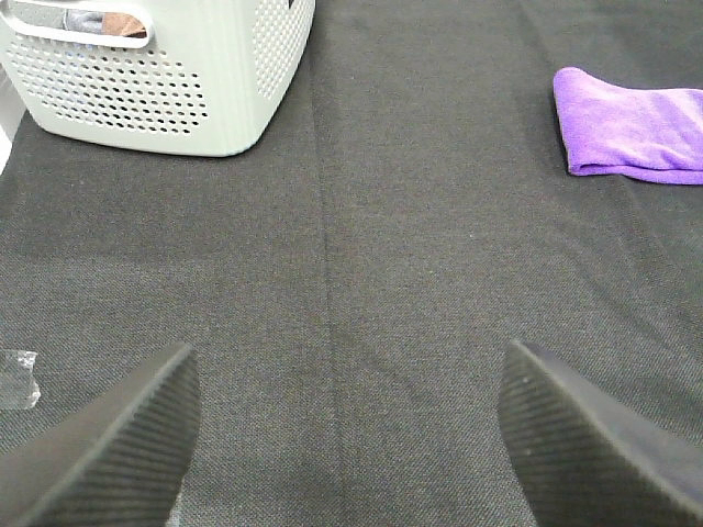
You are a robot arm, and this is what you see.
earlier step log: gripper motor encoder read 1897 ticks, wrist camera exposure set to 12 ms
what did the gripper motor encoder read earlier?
it read 1897 ticks.
please estimate depth for the spot at x=425, y=99
Give it in millimetres.
574 millimeters
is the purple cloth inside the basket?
no, it's lying out on the dark fabric over on the right.
In terms of distance from the camera, by what margin does the towel at x=637, y=134 exceed the spot at x=436, y=298? Give it in millimetres.
111 millimeters
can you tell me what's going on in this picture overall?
a dark fabric covers the surface, with a pale basket at the upper left and a folded purple cloth at the upper right. two dark gripper fingers reach in from the bottom corners, with nothing between them but the fabric. there's also a small piece of something clear and shiny at the left edge.
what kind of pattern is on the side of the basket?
rows of small round holes
